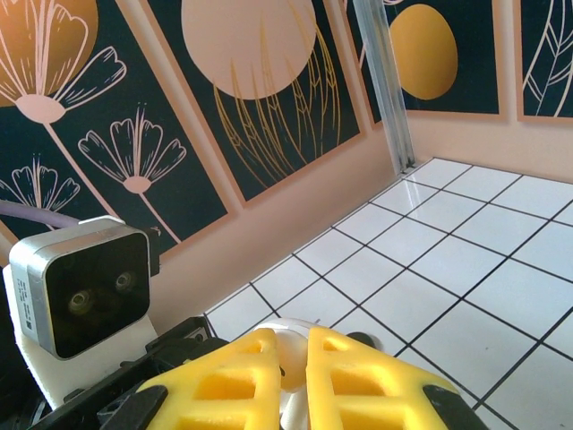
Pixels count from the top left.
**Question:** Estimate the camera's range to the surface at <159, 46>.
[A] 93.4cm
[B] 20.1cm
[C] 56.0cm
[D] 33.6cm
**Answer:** C

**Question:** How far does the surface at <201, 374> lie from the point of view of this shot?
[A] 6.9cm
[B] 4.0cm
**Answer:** A

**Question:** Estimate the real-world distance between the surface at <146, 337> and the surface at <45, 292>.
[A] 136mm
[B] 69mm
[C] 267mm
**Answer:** B

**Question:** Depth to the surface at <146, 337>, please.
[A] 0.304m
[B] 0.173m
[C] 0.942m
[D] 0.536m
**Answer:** B

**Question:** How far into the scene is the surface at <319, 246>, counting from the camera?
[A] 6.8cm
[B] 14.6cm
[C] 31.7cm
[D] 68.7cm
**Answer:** D

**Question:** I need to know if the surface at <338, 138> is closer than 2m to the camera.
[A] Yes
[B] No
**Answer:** A

